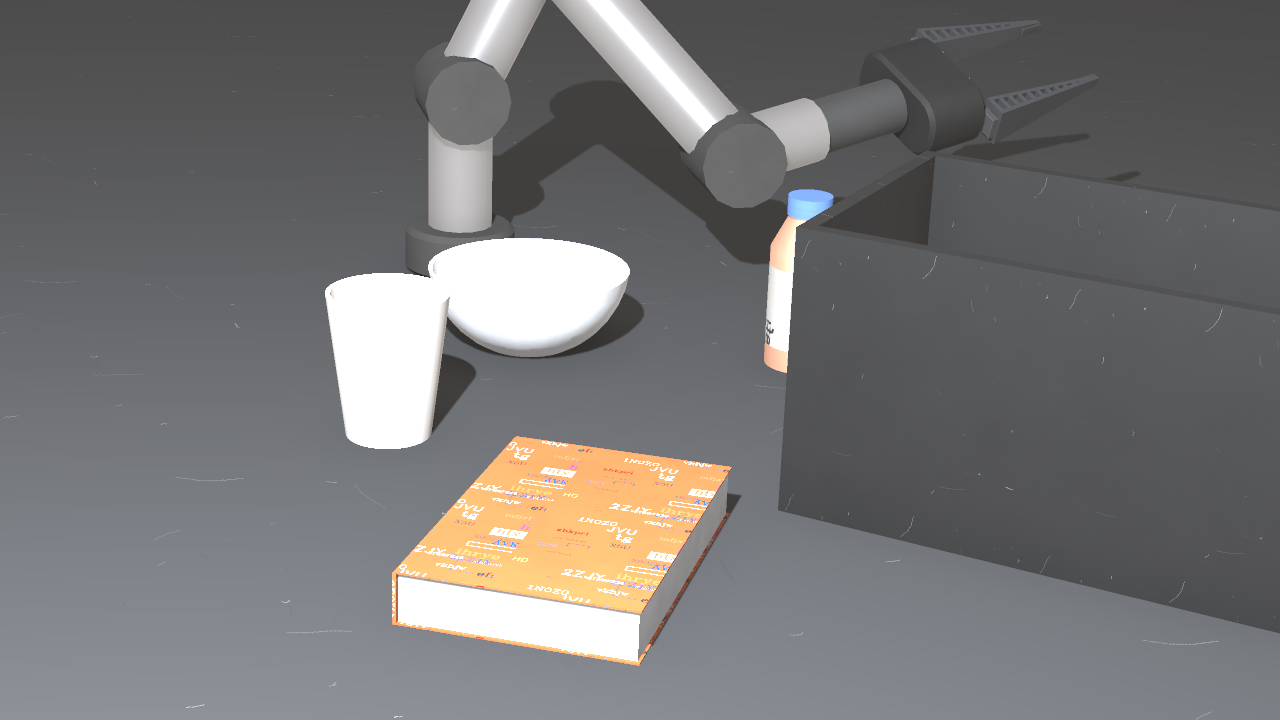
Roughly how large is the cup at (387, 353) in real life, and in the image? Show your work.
Physical size ≈ 11.1 cm
Endpoints: (387, 273), (387, 448)
Apparent size = 448 - 273 = 175 px
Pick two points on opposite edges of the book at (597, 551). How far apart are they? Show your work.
Physical size ≈ 14.0 cm
Endpoints: (436, 524), (696, 568)
Apparent size = √((696 - 436)² + (568 - 524)²) = 264 px
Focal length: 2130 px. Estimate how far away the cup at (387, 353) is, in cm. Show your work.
Distance = focal length × physical size / apparent size = 2130 × 11.1 / 175 = 135.1 cm
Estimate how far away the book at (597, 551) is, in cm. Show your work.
Distance = focal length × physical size / apparent size = 2130 × 14.0 / 264 = 113.0 cm
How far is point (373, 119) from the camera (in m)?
2.047
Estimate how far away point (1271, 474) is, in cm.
108.1
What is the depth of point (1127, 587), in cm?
113.7
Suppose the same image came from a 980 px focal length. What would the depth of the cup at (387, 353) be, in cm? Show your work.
Distance = focal length × physical size / apparent size = 980 × 11.1 / 175 = 62.2 cm
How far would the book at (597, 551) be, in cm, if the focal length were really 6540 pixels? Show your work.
Distance = focal length × physical size / apparent size = 6540 × 14.0 / 264 = 346.8 cm
